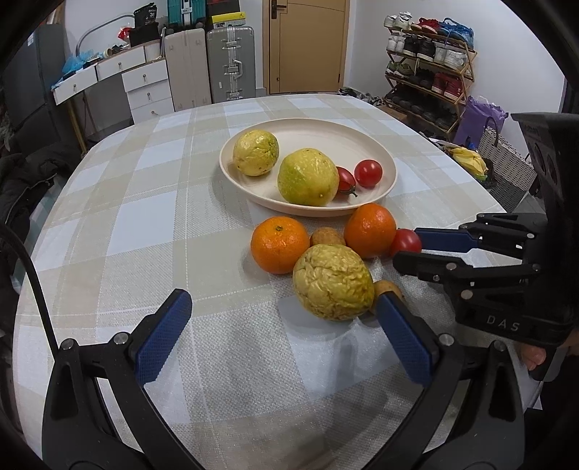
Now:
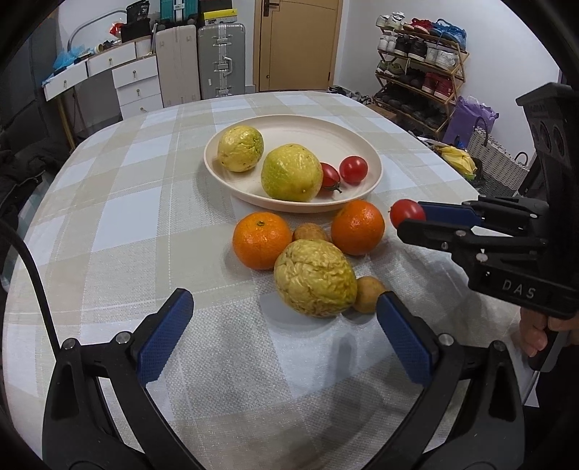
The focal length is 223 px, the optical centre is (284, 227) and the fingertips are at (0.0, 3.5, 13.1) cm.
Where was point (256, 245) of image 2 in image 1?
[275, 250]
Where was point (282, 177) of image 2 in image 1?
[300, 182]
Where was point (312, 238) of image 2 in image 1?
[330, 242]
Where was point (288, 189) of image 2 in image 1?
[305, 194]
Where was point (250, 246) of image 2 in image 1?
[269, 250]
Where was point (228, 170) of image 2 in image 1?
[244, 174]
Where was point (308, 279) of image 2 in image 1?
[328, 284]
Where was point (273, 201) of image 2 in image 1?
[291, 206]
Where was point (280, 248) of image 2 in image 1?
[299, 253]
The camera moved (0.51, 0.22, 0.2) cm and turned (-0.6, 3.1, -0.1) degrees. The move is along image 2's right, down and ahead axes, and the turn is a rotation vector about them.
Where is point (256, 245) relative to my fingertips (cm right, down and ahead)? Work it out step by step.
Same point in image 1: (275, 250)
Lens distortion: small
Without the rotation = (275, 250) rotated by (0.6, -3.1, 0.1) degrees = (263, 248)
Shift in x = 263 - 256 = 7 px, too small to triangulate
Depth by eye: about 17.2 cm
Right of the camera = (x - centre x) * depth / focal length = (256 - 284) * 17.2 / 223 = -2.2 cm
Down from the camera = (y - centre y) * depth / focal length = (245 - 227) * 17.2 / 223 = 1.4 cm
From the fingertips = (right, down, depth) - fingertips = (-2.2, 1.4, 17.2) - (0.0, 3.5, 13.1) = (-2.2, -2.1, 4.1) cm
If I closed now, would that point be between the fingertips? no
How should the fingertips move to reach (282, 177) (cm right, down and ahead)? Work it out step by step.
Same point in image 1: (300, 182)
Lens distortion: small
Without the rotation = (300, 182) rotated by (0.6, -3.1, 0.1) degrees = (288, 180)
Shift in x = 288 - 282 = 6 px, too small to triangulate
Depth by eye: about 20.9 cm
Right of the camera = (x - centre x) * depth / focal length = (282 - 284) * 20.9 / 223 = -0.2 cm
Down from the camera = (y - centre y) * depth / focal length = (177 - 227) * 20.9 / 223 = -4.7 cm
From the fingertips = (right, down, depth) - fingertips = (-0.2, -4.7, 20.9) - (0.0, 3.5, 13.1) = (-0.2, -8.2, 7.8) cm
If I closed now, would that point be between the fingertips? no
